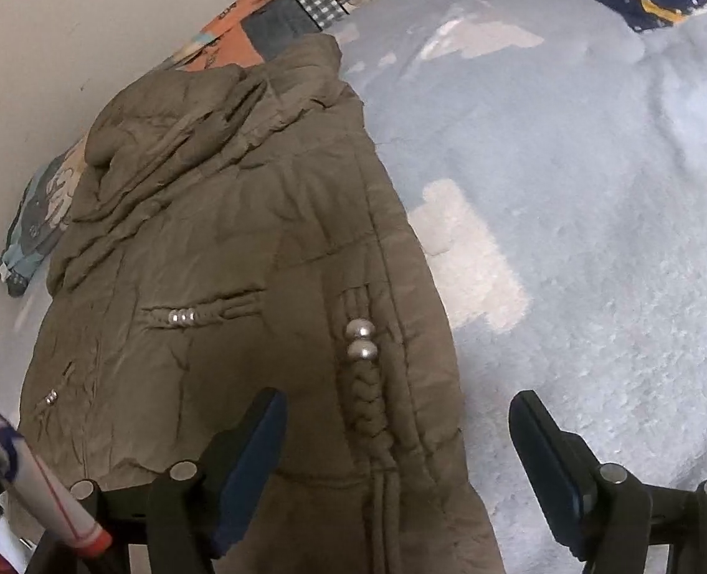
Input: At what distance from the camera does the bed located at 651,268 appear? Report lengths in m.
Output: 0.130 meters.
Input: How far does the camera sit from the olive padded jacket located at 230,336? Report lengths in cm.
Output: 18.6 centimeters.
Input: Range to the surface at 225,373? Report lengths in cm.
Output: 17.4 centimeters.
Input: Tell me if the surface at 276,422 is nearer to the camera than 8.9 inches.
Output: Yep.
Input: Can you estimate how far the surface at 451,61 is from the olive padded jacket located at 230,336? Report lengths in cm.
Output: 30.6 centimeters.
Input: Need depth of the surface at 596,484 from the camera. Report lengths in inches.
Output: 2.4 inches.
